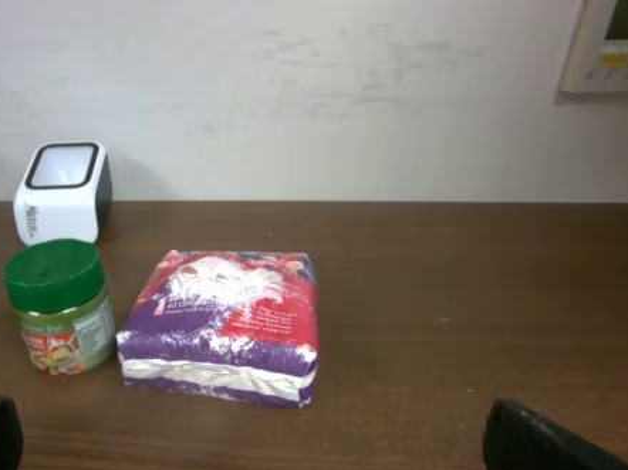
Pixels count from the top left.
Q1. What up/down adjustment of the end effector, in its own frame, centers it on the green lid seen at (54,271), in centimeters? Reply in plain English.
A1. It's 6.9 centimeters down.

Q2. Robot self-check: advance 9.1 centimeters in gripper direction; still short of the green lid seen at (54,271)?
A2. Yes

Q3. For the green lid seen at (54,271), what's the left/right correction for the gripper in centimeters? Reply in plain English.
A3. My estimate is 13.2 centimeters to the left.

